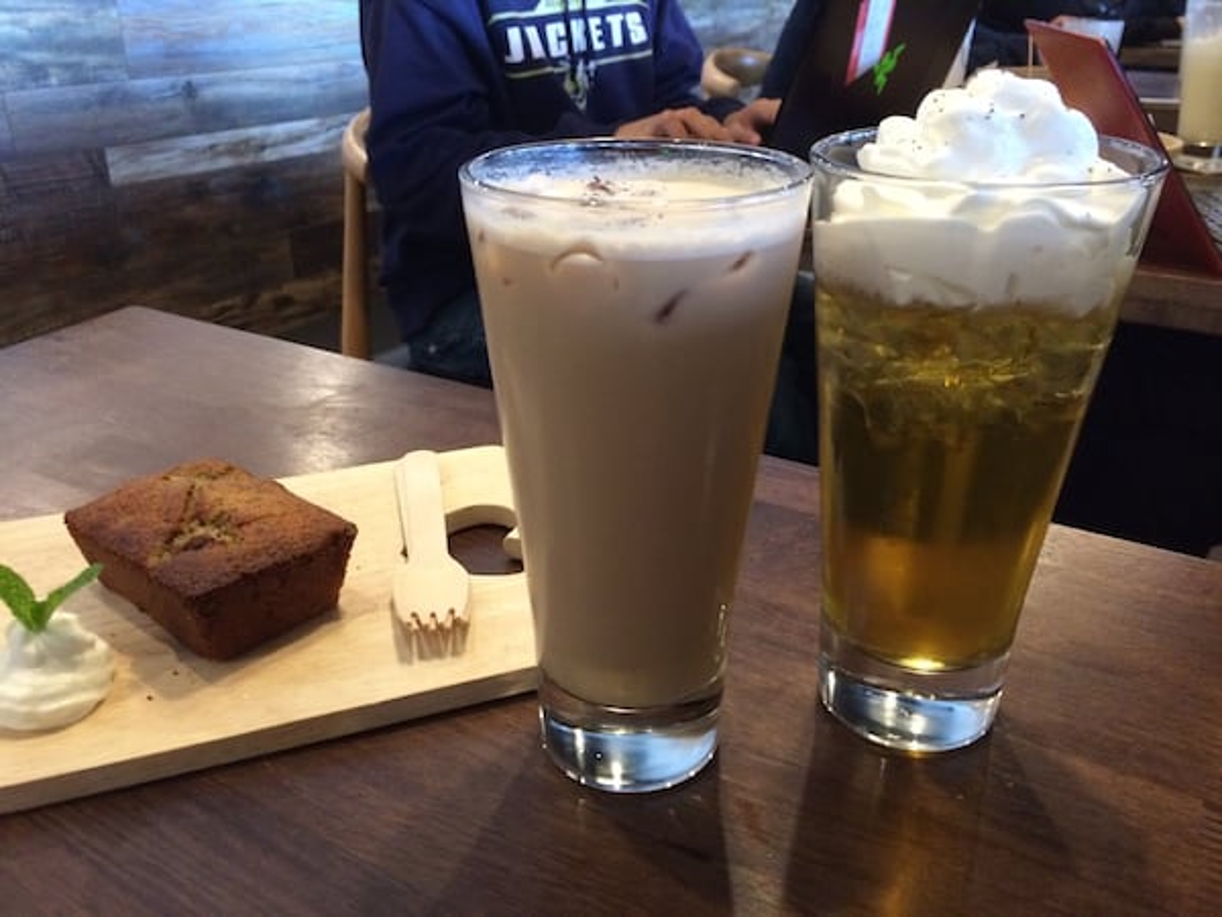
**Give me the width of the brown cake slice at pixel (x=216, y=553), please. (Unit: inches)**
2.2 in, roughly.

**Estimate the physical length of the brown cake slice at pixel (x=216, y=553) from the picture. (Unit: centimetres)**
Approximately 8.3 cm.

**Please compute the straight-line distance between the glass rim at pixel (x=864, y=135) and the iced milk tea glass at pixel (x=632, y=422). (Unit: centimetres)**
The distance is about 11.4 cm.

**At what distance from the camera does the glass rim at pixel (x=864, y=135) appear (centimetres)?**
Around 47.1 cm.

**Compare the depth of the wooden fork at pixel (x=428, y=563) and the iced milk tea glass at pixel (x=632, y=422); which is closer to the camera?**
The iced milk tea glass is in front.

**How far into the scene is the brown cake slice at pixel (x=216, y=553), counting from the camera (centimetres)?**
Maybe 51.0 cm.

